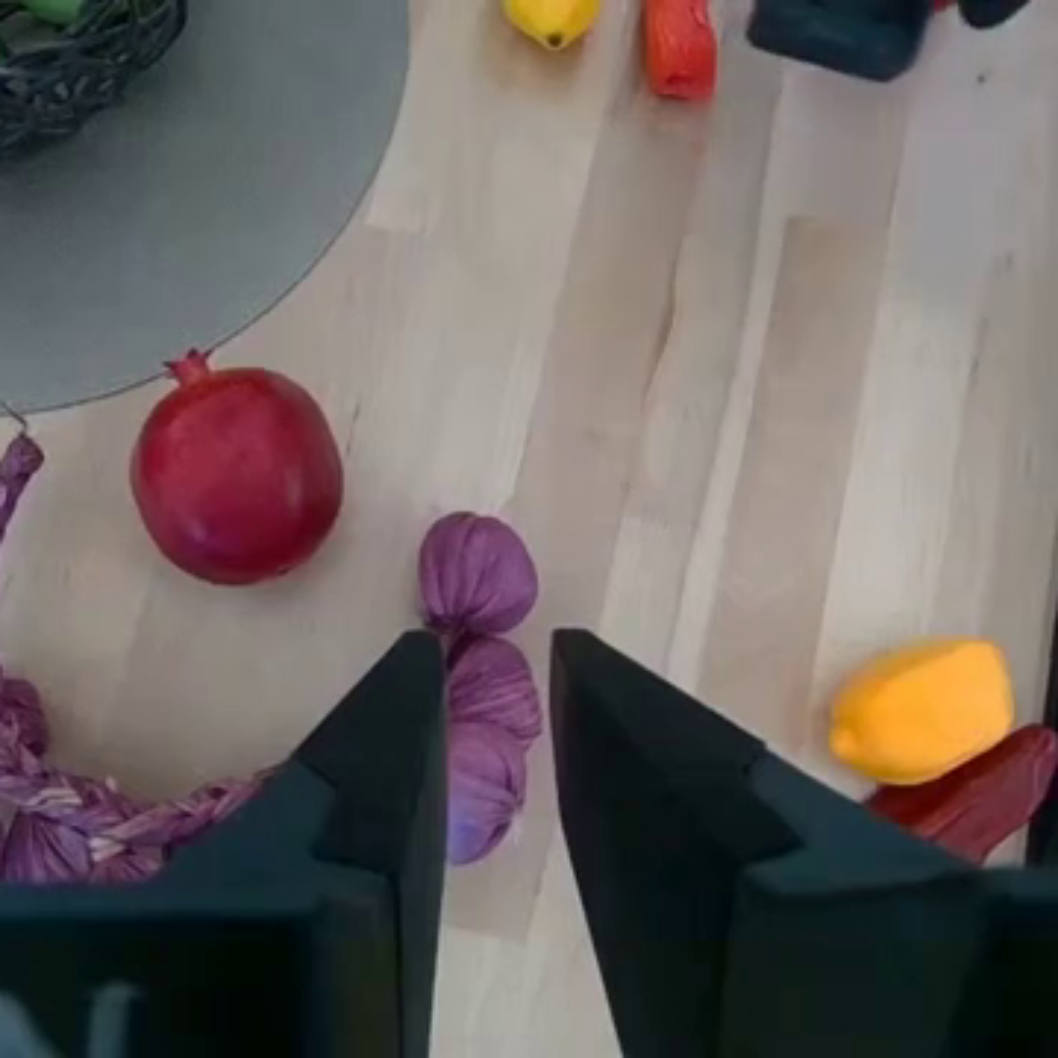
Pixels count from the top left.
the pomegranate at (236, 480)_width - 7.9 cm
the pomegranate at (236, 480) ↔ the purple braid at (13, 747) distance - 12.5 cm
